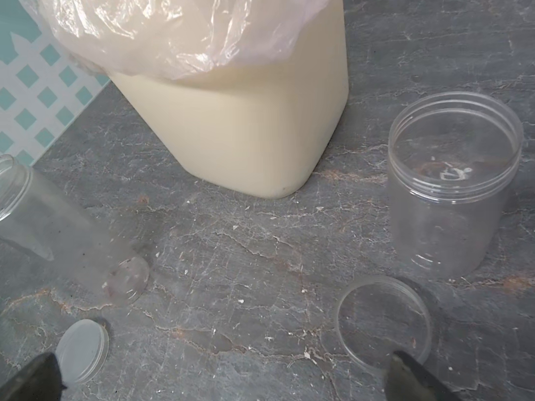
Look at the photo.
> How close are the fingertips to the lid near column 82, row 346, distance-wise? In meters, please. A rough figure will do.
0.29 meters
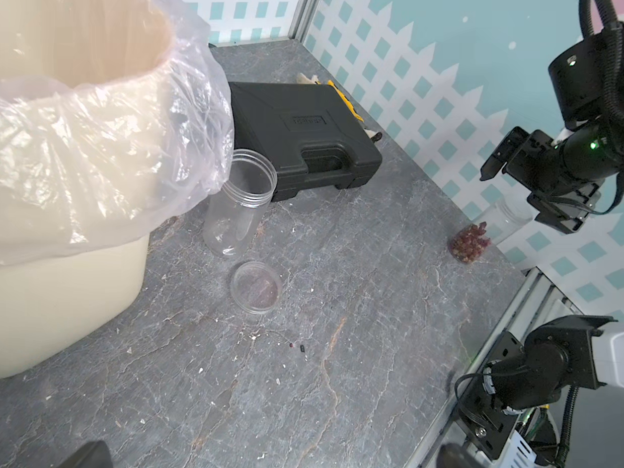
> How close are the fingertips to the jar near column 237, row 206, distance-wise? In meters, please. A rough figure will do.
0.29 meters
